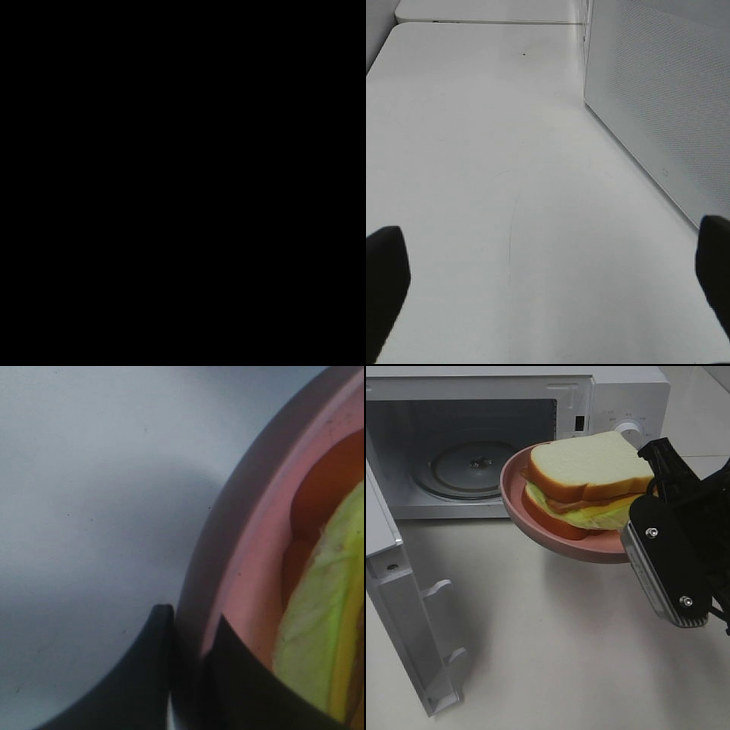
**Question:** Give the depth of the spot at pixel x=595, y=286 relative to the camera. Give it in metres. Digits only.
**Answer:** 0.381

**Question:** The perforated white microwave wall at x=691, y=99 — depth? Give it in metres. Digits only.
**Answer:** 0.347

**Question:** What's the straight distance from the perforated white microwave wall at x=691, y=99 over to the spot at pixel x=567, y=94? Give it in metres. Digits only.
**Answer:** 0.255

